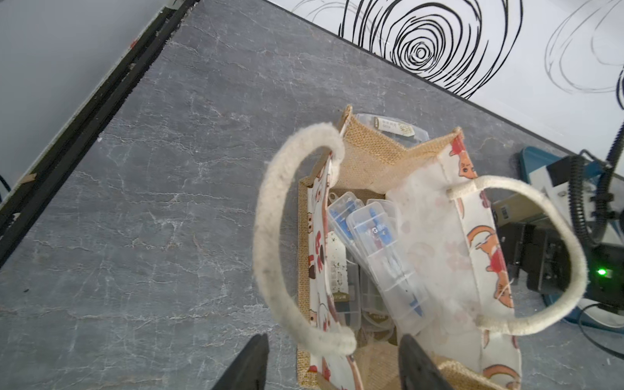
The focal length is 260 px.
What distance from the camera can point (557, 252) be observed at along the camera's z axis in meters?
0.254

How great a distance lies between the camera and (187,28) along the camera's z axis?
15.57 inches

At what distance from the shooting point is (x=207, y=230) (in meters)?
0.302

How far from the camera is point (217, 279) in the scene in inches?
11.27

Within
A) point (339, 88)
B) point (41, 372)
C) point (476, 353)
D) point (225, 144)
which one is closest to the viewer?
point (476, 353)

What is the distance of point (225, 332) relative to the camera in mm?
271

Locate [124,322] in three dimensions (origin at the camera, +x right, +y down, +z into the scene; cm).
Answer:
(-17.3, 11.2, 25.6)

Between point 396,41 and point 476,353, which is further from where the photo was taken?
point 396,41

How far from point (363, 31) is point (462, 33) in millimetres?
178

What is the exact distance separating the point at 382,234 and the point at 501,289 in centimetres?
11.7

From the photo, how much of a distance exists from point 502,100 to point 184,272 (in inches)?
25.34

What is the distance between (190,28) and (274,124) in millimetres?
186

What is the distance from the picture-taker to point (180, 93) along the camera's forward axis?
1.166ft

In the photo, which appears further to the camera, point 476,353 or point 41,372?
point 41,372

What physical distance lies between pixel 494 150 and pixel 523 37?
184mm

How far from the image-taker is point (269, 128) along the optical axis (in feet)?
1.209

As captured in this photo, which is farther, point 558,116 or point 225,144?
point 558,116

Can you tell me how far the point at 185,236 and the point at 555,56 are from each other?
653 mm

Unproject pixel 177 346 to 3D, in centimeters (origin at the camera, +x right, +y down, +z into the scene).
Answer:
(-12.7, 13.6, 25.9)

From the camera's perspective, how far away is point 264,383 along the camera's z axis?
3.58 inches

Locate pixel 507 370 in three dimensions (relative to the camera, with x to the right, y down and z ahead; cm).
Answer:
(14.7, 12.4, 18.2)

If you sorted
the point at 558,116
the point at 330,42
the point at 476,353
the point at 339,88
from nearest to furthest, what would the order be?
the point at 476,353, the point at 339,88, the point at 330,42, the point at 558,116

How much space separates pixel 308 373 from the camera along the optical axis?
0.270m
